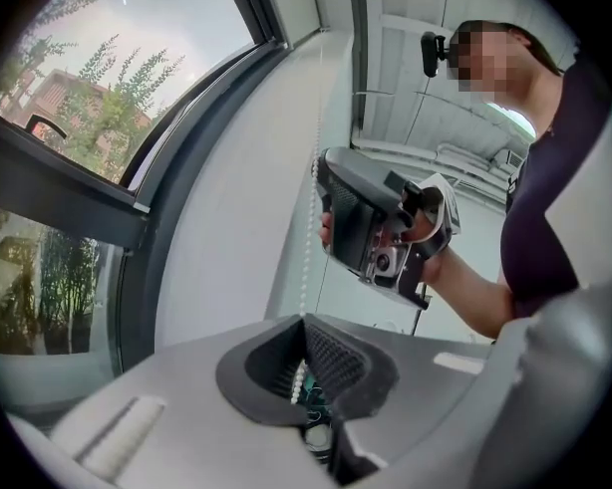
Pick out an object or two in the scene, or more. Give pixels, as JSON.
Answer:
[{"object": "bead chain", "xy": [308, 238]}]

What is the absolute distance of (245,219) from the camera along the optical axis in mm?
200

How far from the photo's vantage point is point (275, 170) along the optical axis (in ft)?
0.679

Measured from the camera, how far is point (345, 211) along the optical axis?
0.156 metres

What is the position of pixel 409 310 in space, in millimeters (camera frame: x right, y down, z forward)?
(1106, 707, 1368)

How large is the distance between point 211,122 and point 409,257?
0.428 metres

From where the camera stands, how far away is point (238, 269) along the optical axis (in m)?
0.186

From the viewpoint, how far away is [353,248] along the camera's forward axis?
0.552ft

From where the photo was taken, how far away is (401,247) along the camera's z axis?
0.137m

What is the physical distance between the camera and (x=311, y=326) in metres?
0.091

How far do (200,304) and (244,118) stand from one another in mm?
383

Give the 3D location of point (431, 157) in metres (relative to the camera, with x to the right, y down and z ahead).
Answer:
(1.431, -0.979, 1.286)

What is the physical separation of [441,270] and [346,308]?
4.826ft

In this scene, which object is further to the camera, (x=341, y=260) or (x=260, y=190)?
(x=260, y=190)

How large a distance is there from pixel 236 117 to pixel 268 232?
0.321m

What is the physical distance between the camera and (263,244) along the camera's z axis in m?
0.186

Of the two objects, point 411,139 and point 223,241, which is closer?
point 223,241

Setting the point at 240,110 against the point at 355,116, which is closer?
the point at 240,110
